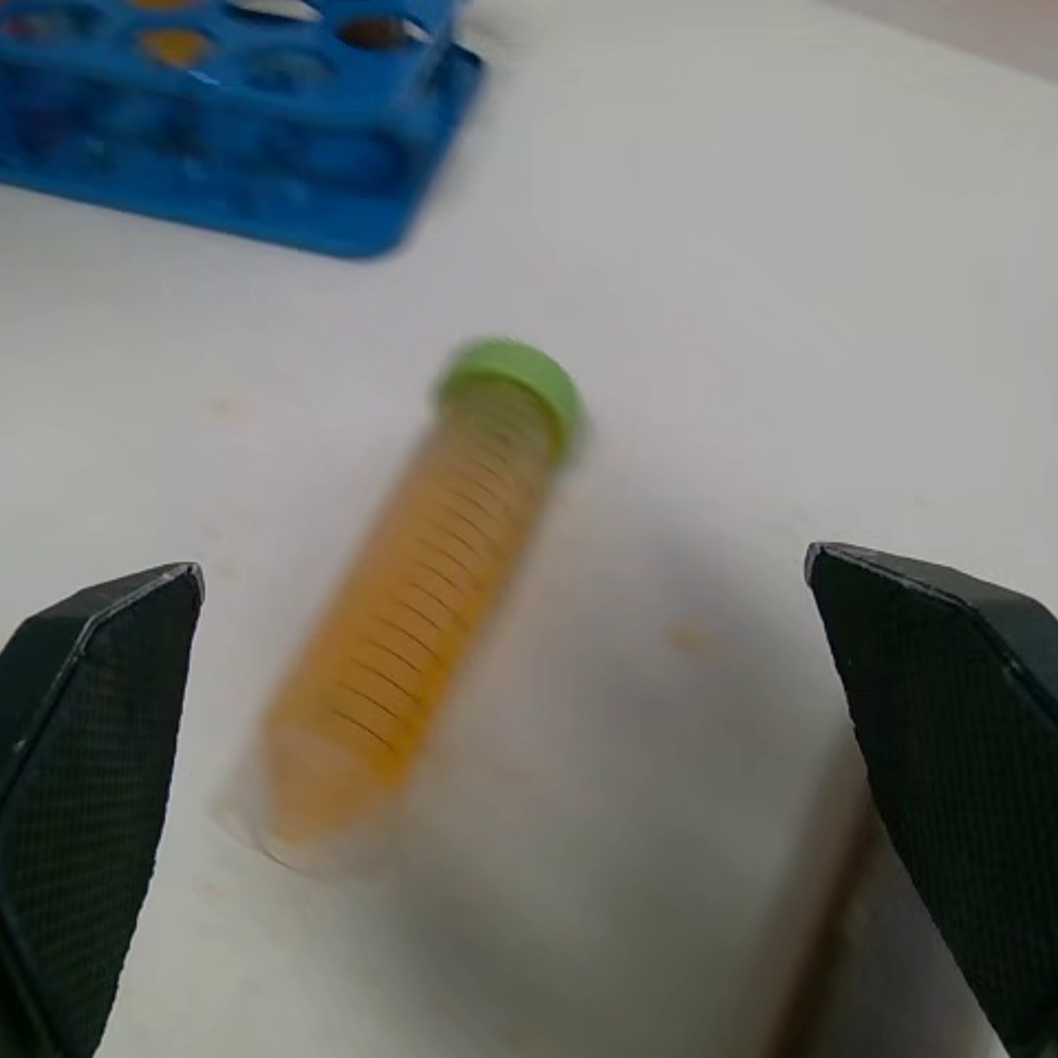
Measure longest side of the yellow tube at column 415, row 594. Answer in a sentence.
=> In the real world, the longest dimension of the yellow tube at column 415, row 594 is about 11.6 centimeters.
